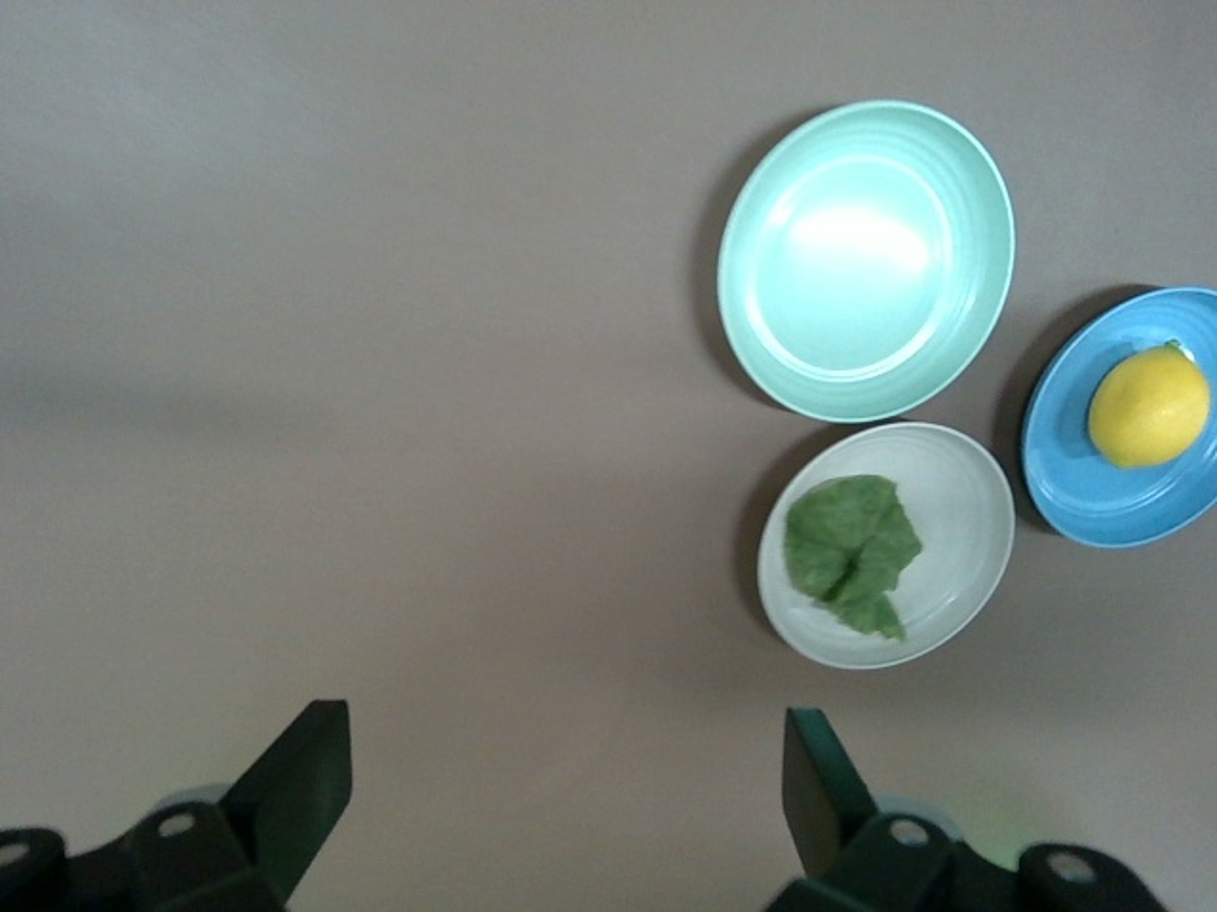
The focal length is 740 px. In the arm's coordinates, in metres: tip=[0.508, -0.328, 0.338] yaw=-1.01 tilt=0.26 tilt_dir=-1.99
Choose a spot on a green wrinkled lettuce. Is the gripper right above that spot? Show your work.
Green wrinkled lettuce: pixel (850, 540)
Where the gripper would land: (520, 408)
Gap right in the picture ≈ 0.231 m
Gap up in the picture ≈ -0.108 m
Picture right, in the arm's axes = (cos(yaw), sin(yaw)) = (cos(-1.01), sin(-1.01)) = (0.532, -0.847)
Picture up, in the arm's axes = (-sin(yaw), cos(yaw)) = (0.847, 0.532)
Move = gap right × picture right + gap up × picture up = 0.231 × (0.532, -0.847) + (-0.108) × (0.847, 0.532) = (0.031, -0.253) m
Target = tip + move = (0.508, -0.328) + (0.031, -0.253) = (0.539, -0.581) m
Length of the move = √(0.031² + (-0.253)²) = 0.255 m
Lined up (within 0.02 m)? 0.255 ≥ 0.02, so no
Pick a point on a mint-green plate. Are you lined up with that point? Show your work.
Mint-green plate: pixel (868, 251)
Where the gripper would land: (520, 408)
Gap right in the picture ≈ 0.231 m
Gap up in the picture ≈ 0.093 m
Picture right, in the arm's axes = (cos(yaw), sin(yaw)) = (cos(-1.01), sin(-1.01)) = (0.532, -0.847)
Picture up, in the arm's axes = (-sin(yaw), cos(yaw)) = (0.847, 0.532)
Move = gap right × picture right + gap up × picture up = 0.231 × (0.532, -0.847) + 0.093 × (0.847, 0.532) = (0.202, -0.146) m
Target = tip + move = (0.508, -0.328) + (0.202, -0.146) = (0.710, -0.474) m
Length of the move = √(0.202² + (-0.146)²) = 0.249 m
Lined up (within 0.02 m)? 0.249 ≥ 0.02, so no
